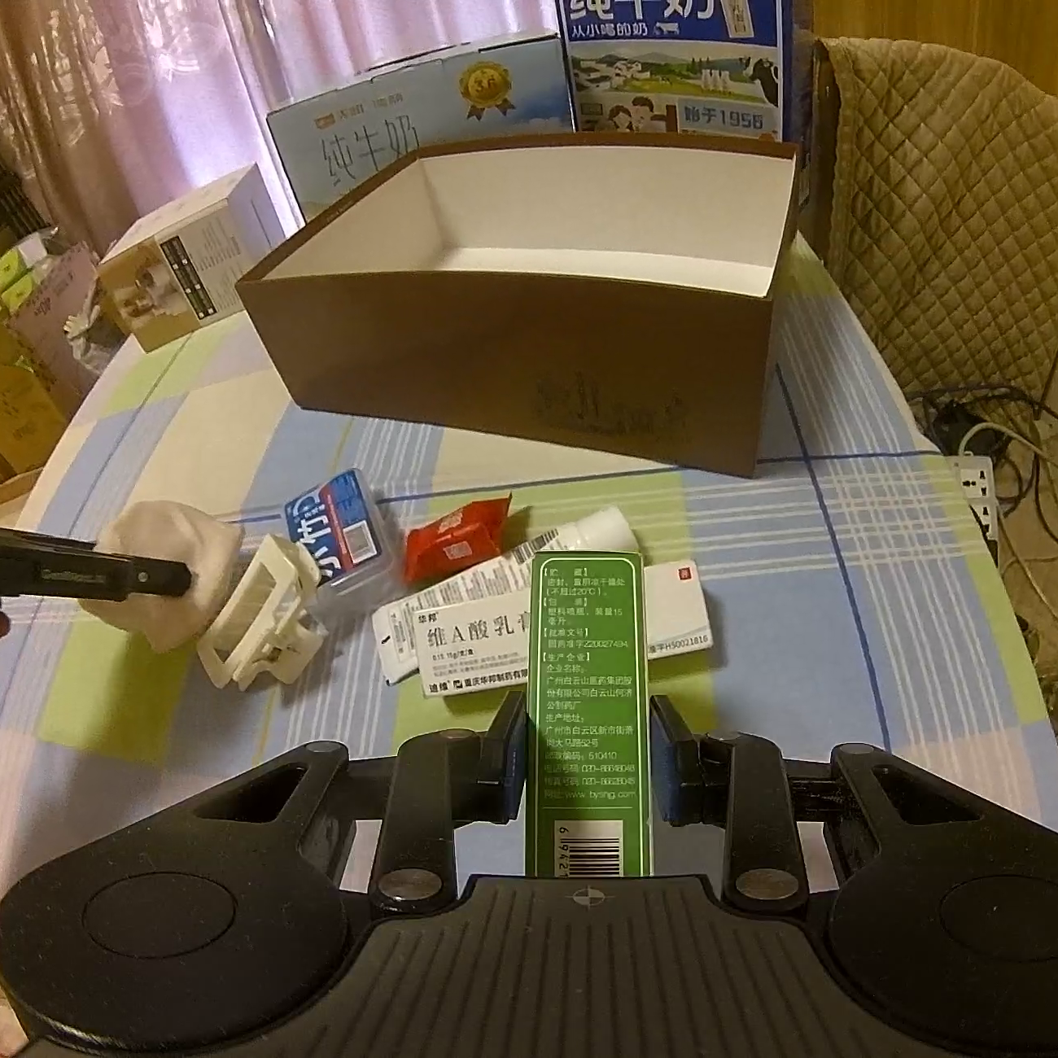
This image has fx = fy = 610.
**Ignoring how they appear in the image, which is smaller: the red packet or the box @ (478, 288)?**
the red packet

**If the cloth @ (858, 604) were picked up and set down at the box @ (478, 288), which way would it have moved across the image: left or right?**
left

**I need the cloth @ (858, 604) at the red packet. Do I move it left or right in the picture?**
left

